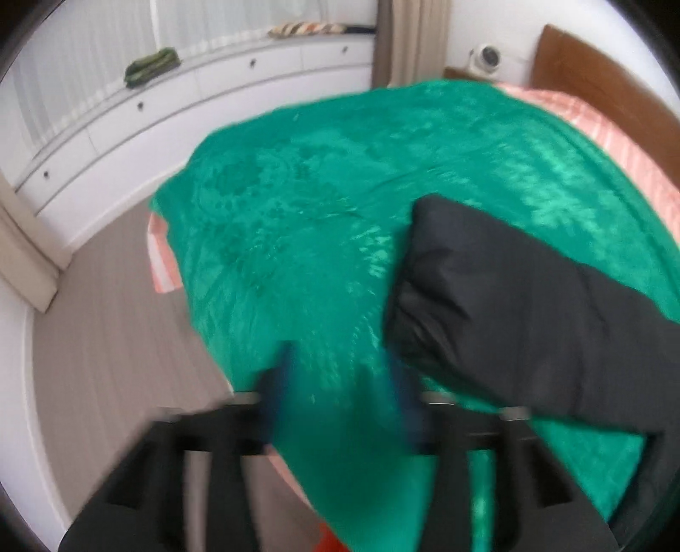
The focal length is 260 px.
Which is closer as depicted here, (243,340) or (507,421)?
(507,421)

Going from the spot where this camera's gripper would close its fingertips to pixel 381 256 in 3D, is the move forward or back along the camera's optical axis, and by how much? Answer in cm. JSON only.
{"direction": "forward", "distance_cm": 4.4}

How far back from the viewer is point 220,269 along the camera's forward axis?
0.589 ft

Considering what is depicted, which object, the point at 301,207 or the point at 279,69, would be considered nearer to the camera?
the point at 301,207

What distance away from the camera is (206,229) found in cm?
19.9

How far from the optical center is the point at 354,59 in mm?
1257

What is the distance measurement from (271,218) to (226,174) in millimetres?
86

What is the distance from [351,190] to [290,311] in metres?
0.116

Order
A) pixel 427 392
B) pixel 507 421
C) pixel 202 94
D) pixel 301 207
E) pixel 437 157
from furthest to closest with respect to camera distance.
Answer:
pixel 202 94 → pixel 437 157 → pixel 301 207 → pixel 427 392 → pixel 507 421

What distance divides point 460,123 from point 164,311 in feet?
3.186

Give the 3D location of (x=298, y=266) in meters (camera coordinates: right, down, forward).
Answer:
(-0.027, -0.010, 0.171)

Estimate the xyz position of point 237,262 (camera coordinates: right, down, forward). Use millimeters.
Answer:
(-72, -14, 179)

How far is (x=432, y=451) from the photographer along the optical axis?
0.221 ft

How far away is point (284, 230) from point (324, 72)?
63.31 inches

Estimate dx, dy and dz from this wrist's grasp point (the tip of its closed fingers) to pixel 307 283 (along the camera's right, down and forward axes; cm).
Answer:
(-1.9, -3.4, 3.5)

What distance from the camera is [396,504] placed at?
0.103 meters

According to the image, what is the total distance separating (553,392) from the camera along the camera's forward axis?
12.1 centimetres

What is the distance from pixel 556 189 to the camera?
27.1 centimetres

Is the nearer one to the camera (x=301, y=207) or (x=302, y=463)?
(x=302, y=463)

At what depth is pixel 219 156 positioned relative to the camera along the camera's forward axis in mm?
242

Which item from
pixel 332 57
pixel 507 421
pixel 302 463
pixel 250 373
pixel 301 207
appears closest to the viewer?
pixel 507 421

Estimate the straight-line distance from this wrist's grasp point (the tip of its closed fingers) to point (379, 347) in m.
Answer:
0.028

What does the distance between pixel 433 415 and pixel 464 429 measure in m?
0.012

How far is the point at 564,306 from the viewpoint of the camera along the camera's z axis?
14.5cm

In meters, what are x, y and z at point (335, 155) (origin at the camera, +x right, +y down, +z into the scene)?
(-0.003, -0.126, 0.244)

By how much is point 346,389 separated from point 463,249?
10.4 cm

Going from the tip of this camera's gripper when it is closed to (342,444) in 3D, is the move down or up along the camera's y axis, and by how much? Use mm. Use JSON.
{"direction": "down", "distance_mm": 53}
